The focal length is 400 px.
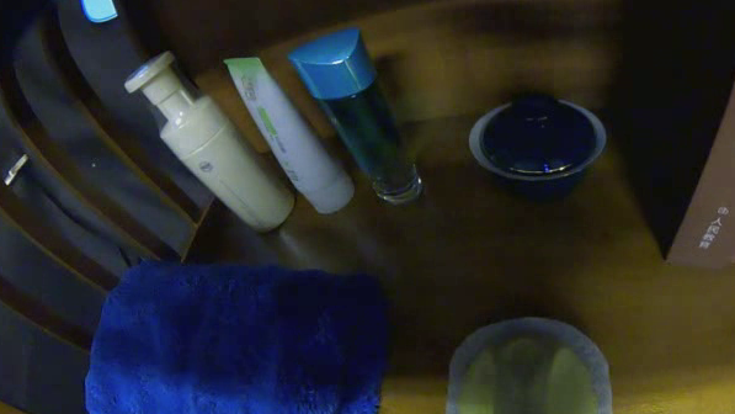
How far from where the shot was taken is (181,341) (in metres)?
0.190

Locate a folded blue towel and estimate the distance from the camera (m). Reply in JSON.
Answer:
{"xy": [238, 392], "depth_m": 0.163}

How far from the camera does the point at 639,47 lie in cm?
21.5

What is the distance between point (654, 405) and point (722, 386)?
1.53 inches

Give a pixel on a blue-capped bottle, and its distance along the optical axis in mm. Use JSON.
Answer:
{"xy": [361, 117], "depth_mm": 214}

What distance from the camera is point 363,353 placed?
0.184 m

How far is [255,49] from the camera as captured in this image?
0.300 metres

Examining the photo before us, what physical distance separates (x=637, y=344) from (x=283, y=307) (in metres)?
0.173

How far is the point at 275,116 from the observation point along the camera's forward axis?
0.231 metres

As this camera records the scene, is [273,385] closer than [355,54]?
Yes

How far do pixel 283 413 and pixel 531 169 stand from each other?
18.0 cm

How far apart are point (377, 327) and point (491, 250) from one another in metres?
0.084

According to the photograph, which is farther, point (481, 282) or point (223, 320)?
point (481, 282)

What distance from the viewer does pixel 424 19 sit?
253mm

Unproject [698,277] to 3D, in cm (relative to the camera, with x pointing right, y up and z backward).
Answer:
(17.4, -3.7, -15.9)

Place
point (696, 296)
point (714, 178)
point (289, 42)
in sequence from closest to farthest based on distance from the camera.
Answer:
point (714, 178) → point (696, 296) → point (289, 42)

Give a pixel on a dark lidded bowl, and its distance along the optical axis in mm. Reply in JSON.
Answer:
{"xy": [538, 148], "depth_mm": 201}

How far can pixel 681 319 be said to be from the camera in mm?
149

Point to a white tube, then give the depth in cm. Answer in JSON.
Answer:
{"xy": [286, 133], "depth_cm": 24.0}

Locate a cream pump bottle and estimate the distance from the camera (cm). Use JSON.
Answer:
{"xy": [213, 148], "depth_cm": 25.3}

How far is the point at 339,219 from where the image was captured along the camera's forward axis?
0.294m

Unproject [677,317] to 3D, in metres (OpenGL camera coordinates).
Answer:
(0.153, -0.059, -0.151)
